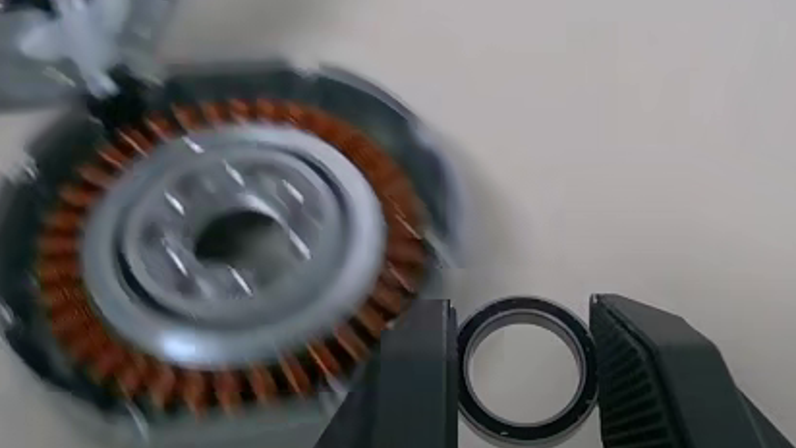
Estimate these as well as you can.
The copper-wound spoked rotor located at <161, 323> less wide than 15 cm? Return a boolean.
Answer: True
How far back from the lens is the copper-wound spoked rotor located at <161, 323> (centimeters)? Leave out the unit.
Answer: 13.9
